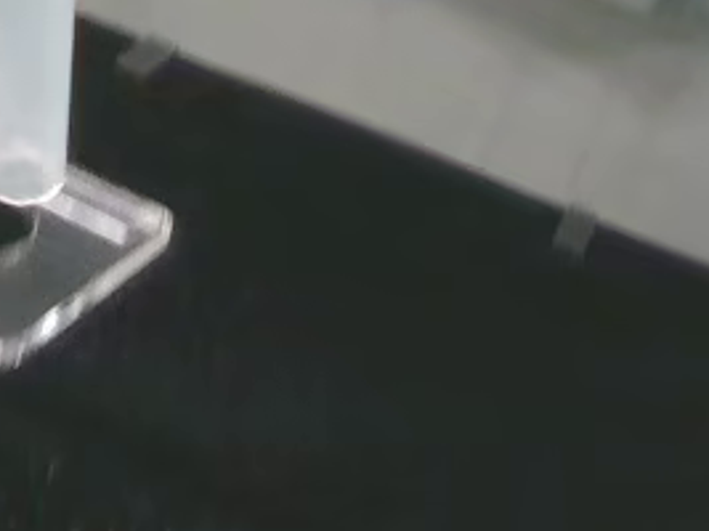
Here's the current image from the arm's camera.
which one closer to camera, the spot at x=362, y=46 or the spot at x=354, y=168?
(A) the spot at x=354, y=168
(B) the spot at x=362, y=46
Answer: A
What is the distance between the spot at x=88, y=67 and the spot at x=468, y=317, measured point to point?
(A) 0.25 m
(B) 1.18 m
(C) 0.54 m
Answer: A
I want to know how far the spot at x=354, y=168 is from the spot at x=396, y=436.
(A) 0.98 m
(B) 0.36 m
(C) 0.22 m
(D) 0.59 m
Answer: C
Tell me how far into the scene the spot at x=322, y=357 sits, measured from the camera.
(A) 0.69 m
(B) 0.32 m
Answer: A
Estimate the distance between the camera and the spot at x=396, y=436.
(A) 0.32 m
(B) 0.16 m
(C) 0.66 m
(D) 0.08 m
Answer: C
